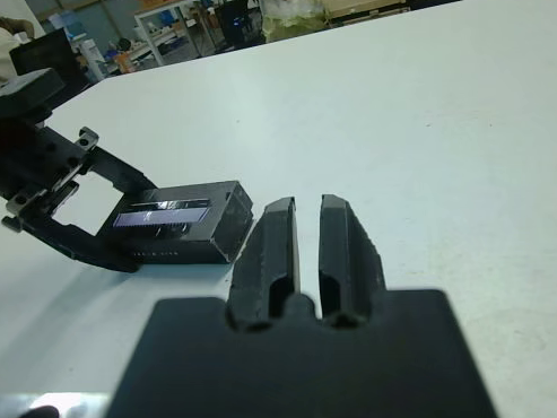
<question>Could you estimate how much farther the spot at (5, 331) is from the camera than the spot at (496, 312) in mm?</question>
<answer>106</answer>
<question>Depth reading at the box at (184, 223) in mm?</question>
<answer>239</answer>
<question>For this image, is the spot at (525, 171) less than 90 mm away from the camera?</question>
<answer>Nope</answer>
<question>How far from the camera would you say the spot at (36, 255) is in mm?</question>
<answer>325</answer>
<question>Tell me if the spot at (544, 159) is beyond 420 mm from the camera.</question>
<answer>Nope</answer>
